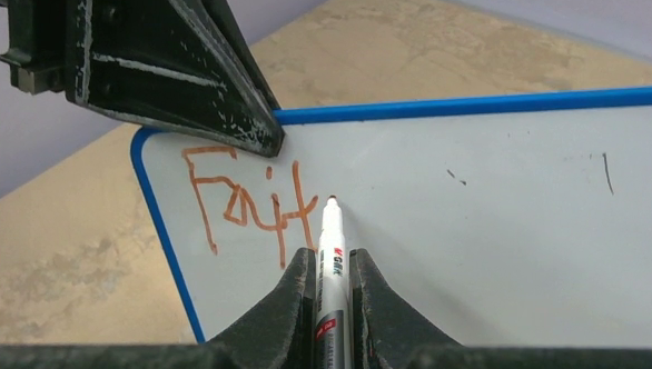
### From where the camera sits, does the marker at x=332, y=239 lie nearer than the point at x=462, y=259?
Yes.

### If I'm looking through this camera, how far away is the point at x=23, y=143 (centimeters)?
About 59.8 centimeters.

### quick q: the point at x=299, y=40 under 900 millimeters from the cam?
Yes.

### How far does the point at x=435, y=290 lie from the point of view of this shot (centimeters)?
It's roughly 23.5 centimeters from the lens.

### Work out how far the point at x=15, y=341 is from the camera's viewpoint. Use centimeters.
It's roughly 42.6 centimeters from the lens.

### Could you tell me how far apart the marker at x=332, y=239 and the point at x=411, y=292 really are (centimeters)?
That's roughly 9.9 centimeters.

